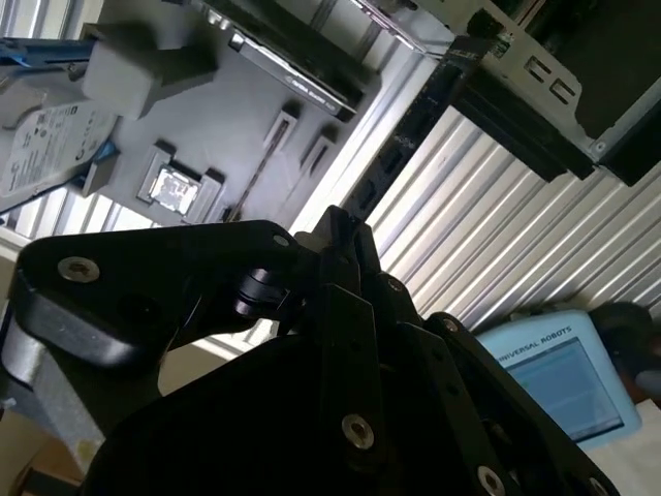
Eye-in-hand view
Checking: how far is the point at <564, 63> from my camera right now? around 28.9 centimeters
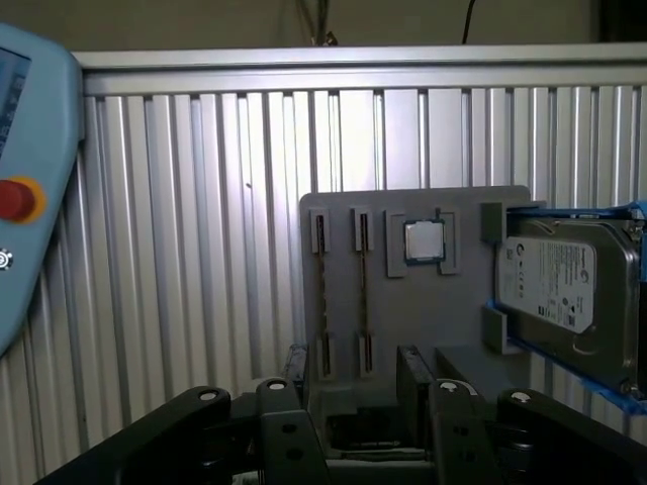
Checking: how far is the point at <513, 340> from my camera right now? around 33.0 centimeters
